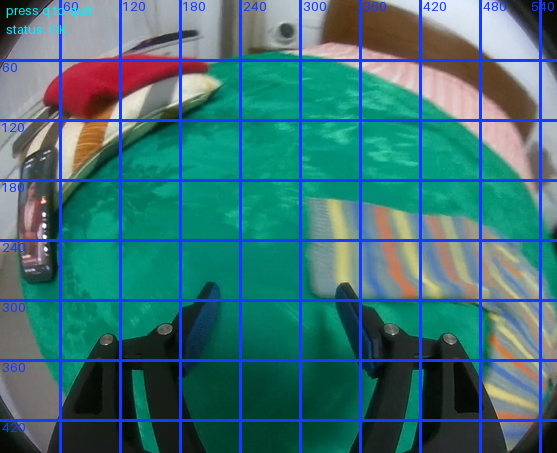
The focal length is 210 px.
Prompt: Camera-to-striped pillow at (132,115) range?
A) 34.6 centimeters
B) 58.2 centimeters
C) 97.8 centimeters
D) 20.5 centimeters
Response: D

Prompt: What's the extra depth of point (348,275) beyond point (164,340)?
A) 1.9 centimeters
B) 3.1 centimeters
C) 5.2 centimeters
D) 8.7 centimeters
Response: D

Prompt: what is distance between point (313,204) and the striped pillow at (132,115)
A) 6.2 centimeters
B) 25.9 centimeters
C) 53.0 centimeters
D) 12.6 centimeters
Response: B

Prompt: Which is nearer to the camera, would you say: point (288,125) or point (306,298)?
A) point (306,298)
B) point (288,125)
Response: A

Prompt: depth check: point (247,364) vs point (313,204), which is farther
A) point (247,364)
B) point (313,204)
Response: B

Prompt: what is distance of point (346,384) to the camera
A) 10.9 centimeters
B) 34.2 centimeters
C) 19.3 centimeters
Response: A

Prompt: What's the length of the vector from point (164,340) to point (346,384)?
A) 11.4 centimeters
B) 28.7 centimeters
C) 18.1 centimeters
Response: A

